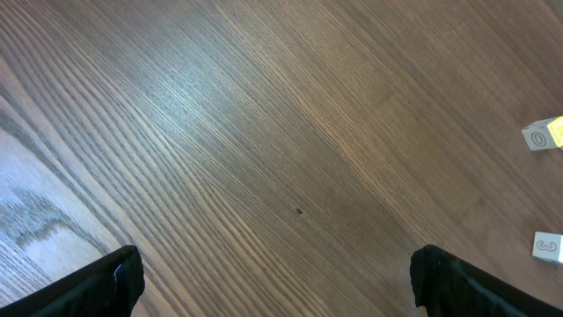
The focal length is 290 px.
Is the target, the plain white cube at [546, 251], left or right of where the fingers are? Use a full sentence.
Relative to the gripper, the plain white cube at [546, 251] is on the right.

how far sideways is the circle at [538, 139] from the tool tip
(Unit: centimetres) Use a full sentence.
Centering the tool tip on the circle at [538, 139] calls for a sideways translation of 31.7cm right.

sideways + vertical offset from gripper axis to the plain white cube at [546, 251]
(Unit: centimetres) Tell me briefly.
It's 31.1cm right and 17.1cm down in the gripper's frame.

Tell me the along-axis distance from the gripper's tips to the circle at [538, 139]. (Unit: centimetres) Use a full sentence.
Depth-wise, along the approach, the circle at [538, 139] lies in front of the fingers by 25.4cm.

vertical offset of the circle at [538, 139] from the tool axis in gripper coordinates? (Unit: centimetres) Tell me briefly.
Move the gripper 5.9cm down.

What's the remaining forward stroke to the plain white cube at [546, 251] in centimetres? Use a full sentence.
The approach-axis offset between the TCP and the plain white cube at [546, 251] is 18.1cm.

